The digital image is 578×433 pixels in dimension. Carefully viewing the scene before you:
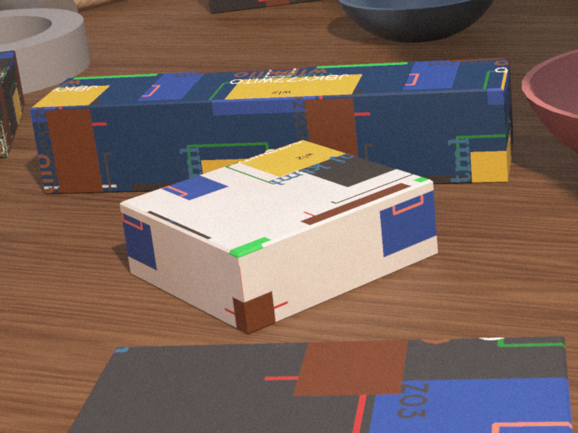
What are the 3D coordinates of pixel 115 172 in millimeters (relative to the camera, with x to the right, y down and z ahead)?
(-70, -18, 547)

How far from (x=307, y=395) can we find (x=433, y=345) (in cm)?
3.6

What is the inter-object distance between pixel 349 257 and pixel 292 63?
0.293 meters

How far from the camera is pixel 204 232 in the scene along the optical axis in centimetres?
42.5

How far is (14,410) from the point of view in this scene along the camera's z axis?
0.388 meters

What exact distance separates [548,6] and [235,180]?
1.178 feet

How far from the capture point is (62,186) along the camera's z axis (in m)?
0.554

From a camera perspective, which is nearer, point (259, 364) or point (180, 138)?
point (259, 364)

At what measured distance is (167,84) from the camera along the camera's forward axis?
55.5cm

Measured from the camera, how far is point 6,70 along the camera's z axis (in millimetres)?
642

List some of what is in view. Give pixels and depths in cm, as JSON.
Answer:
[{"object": "bowl", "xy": [415, 19], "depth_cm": 69.7}]

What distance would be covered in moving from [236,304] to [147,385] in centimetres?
9.7

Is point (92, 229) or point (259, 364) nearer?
point (259, 364)

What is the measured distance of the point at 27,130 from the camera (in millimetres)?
646

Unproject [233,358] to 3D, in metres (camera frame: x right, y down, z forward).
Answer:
(-0.014, 0.035, 0.330)

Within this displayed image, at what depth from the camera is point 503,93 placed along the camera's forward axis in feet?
1.653

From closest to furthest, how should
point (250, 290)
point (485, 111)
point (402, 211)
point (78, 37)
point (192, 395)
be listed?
1. point (192, 395)
2. point (250, 290)
3. point (402, 211)
4. point (485, 111)
5. point (78, 37)

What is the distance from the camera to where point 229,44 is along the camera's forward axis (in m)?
0.764
